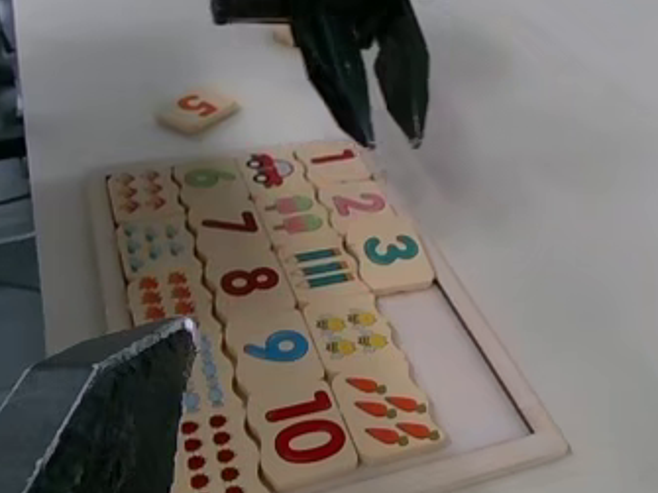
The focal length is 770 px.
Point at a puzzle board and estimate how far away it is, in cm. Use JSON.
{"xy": [354, 391], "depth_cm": 24.9}
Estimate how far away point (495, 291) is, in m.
0.299
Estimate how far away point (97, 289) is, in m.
0.284
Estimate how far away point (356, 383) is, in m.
0.251
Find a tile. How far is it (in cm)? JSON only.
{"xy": [297, 427], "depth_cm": 23.6}
